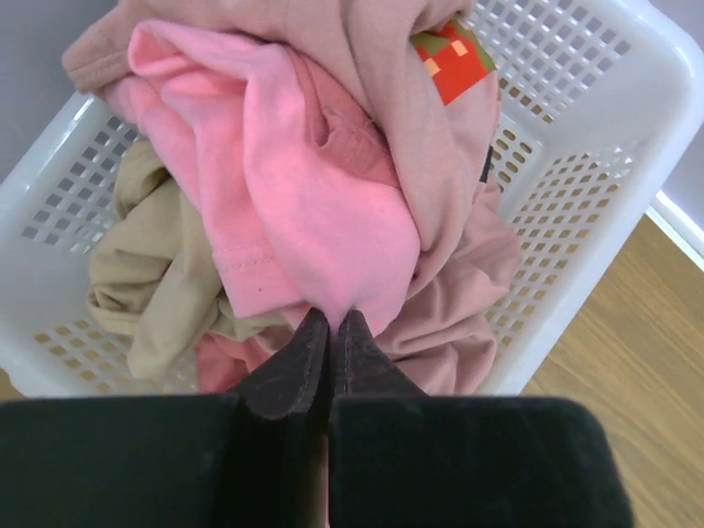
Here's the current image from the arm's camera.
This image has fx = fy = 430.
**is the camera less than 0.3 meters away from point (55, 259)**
yes

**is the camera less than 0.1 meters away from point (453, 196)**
no

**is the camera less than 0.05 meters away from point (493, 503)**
yes

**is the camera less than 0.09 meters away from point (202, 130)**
no

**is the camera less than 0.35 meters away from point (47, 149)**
yes

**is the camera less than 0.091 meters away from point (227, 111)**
no

